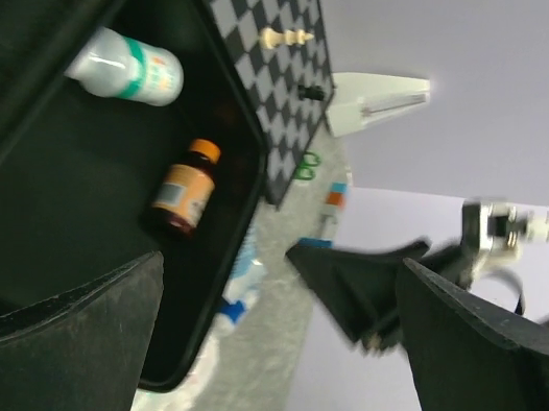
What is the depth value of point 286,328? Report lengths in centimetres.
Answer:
77.2
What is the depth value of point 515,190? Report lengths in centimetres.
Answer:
90.3
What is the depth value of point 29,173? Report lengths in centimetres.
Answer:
28.2
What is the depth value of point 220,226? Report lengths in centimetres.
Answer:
42.2
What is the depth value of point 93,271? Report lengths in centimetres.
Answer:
33.7
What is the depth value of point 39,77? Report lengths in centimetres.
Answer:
20.0
